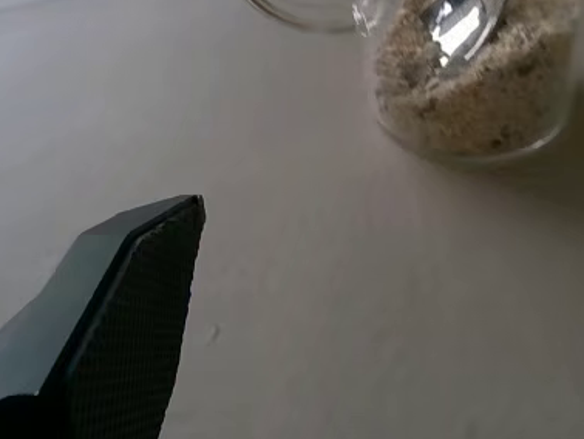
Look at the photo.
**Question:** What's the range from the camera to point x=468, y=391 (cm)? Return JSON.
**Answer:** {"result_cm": 13.2}

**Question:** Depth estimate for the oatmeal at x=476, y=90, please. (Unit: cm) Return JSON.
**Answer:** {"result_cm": 16.7}

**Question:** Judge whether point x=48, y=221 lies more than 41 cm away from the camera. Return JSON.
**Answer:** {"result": false}

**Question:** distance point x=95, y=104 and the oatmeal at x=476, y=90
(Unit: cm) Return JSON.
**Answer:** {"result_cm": 13.8}

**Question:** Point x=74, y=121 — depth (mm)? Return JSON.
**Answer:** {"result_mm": 222}

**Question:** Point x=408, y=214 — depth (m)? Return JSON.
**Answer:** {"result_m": 0.171}

